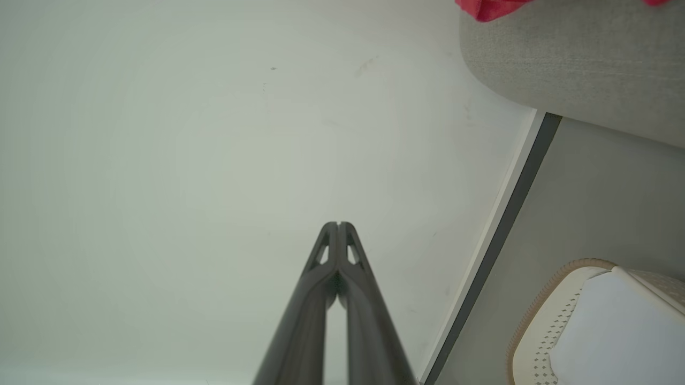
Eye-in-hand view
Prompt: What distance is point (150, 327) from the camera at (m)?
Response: 0.764

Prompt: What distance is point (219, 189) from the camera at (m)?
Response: 0.575

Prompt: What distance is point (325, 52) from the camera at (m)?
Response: 0.462

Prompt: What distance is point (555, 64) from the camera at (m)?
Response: 0.202

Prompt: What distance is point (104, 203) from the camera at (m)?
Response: 0.570

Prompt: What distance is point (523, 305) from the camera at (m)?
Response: 0.609

